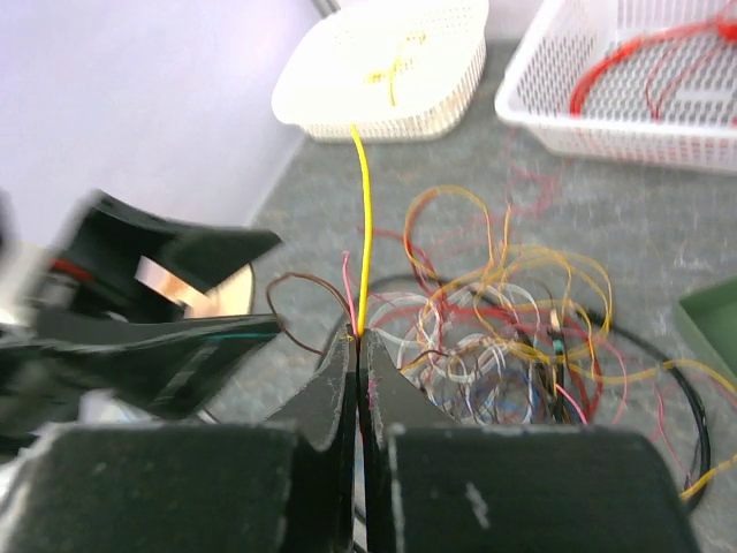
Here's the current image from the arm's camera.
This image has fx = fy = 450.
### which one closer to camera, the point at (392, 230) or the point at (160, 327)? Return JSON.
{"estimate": "point at (160, 327)"}

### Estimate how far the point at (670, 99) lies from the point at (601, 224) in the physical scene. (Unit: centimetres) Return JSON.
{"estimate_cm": 16.7}

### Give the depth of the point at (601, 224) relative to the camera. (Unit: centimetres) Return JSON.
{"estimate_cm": 49.3}

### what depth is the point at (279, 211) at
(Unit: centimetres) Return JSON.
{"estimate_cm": 77.9}

